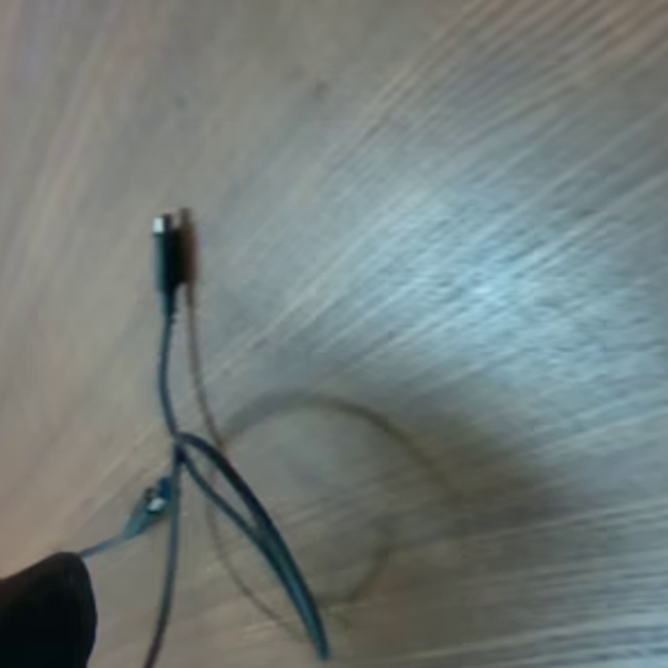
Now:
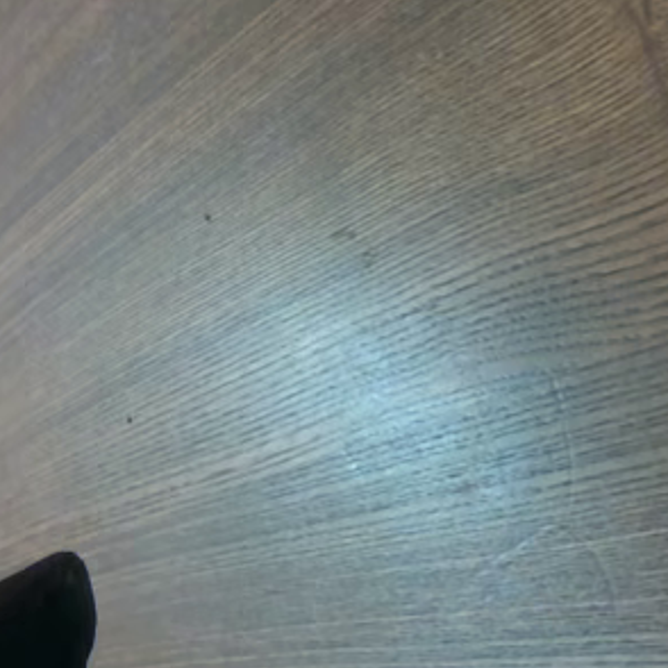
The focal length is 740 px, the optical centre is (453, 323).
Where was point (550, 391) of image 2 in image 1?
[510, 171]
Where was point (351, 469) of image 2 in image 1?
[358, 307]
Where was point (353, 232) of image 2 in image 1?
[301, 71]
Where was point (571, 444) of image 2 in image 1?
[540, 218]
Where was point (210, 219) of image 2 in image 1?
[183, 104]
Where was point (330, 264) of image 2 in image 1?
[291, 111]
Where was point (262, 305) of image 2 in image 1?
[247, 173]
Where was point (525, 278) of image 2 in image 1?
[460, 59]
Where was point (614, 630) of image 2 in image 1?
[620, 395]
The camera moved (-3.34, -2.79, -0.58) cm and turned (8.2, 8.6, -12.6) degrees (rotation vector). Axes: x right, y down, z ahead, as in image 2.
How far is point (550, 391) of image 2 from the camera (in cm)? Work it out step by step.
Same point in image 1: (510, 171)
Lens distortion: small
With the camera's turn undone = (510, 171) rotated by (-8.2, -8.6, 12.6) degrees = (419, 282)
Parallax in x = 419 - 550 = -131 px
Pixels from centre = 419 - 453 = -34 px
Depth = (focal length × move right - pixels from centre × move ahead) / parallax = (740 × (-3.34) - (-34) × (-0.58)) / (-131) = (-2471.6 - 19.72) / (-131) = -2491.32 / (-131) = 19.0 cm
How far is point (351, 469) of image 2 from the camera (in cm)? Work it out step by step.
Same point in image 1: (358, 307)
Lens distortion: small
With the camera's turn undone = (358, 307) rotated by (-8.2, -8.6, 12.6) degrees = (236, 380)
Parallax in x = 236 - 351 = -115 px
Pixels from centre = 236 - 453 = -217 px
Depth = (focal length × move right - pixels from centre × move ahead) / parallax = (740 × (-3.34) - (-217) × (-0.58)) / (-115) = (-2471.6 - 125.86) / (-115) = -2597.46 / (-115) = 22.6 cm
